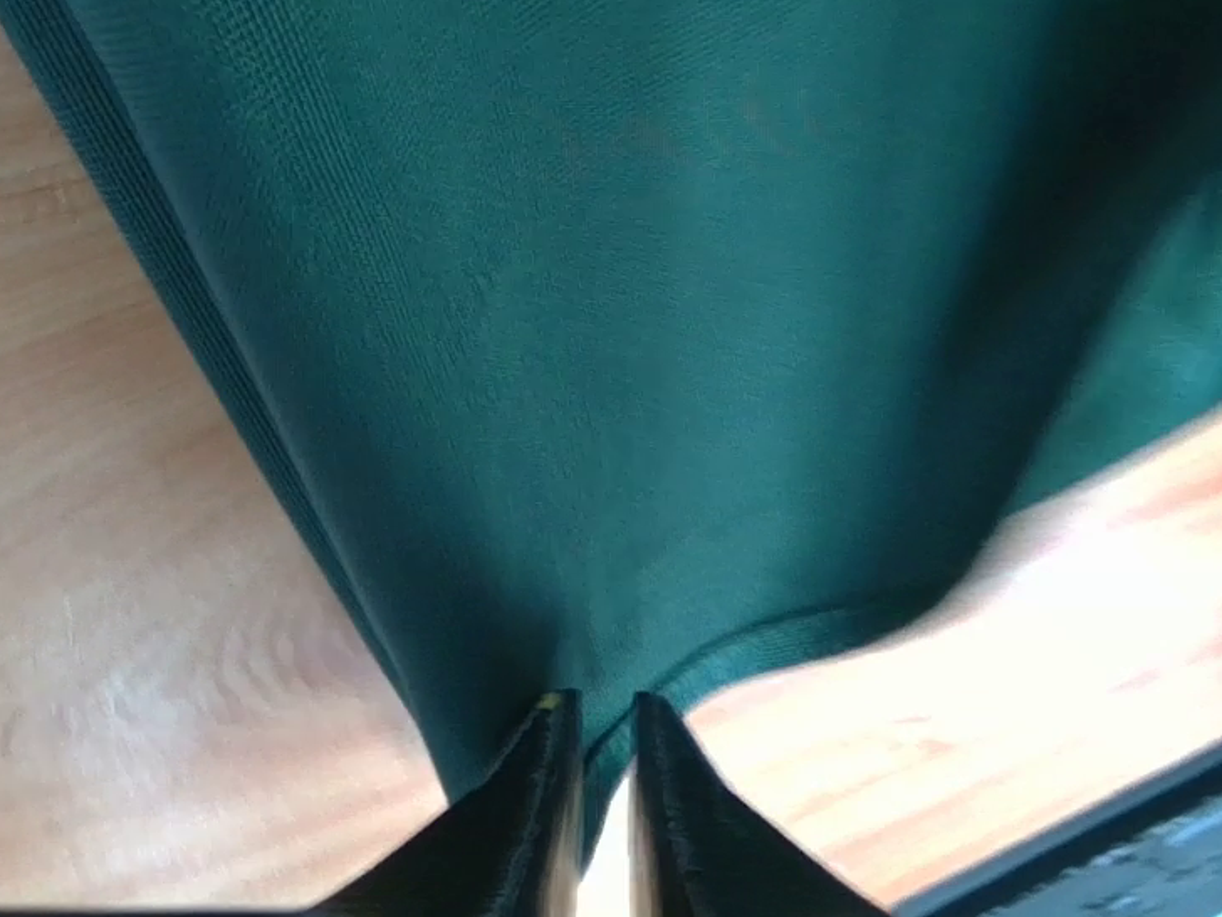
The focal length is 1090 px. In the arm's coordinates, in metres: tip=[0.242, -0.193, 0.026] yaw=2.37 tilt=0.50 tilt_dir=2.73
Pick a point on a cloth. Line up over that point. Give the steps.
Cloth: pixel (689, 272)
Spot straight below the gripper: (567, 662)
Offset right in the image ≈ 0.018 m
Offset up in the image ≈ 0.055 m
Image right, in the arm's axes = (cos(yaw), sin(yaw)) = (cos(2.37), sin(2.37)) = (-0.717, 0.697)
Image up, in the arm's axes = (-sin(yaw), cos(yaw)) = (-0.697, -0.717)
Move = offset right × image right + offset up × image up = 0.018 × (-0.717, 0.697) + 0.055 × (-0.697, -0.717) = (-0.051, -0.027) m
New position = tip + move = (0.242, -0.193) + (-0.051, -0.027) = (0.191, -0.220) m
Length of the move = √((-0.051)² + (-0.027)²) = 0.058 m
Lined up already (within 0.02 m)? 0.058 ≥ 0.02, so no
